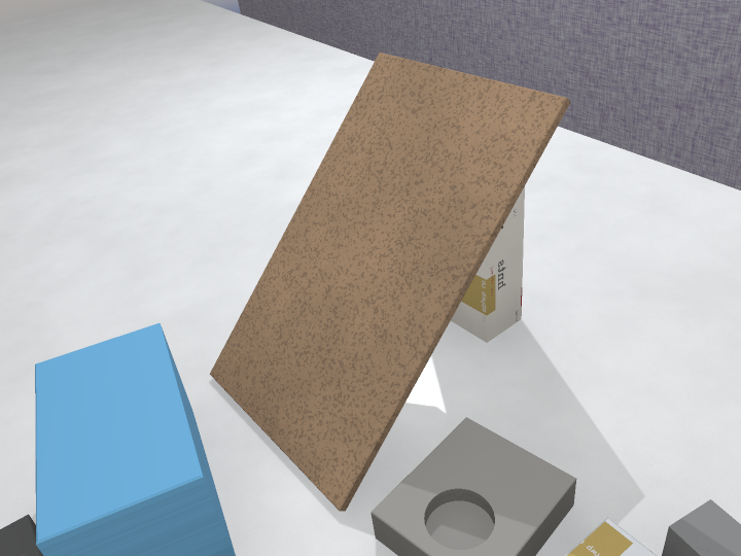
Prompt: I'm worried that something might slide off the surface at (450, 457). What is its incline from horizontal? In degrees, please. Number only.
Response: 0

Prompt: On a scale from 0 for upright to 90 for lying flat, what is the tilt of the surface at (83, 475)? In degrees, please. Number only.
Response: 90

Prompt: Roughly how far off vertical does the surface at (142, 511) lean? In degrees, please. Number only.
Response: 0

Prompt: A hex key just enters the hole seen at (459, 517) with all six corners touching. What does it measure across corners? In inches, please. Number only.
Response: 1

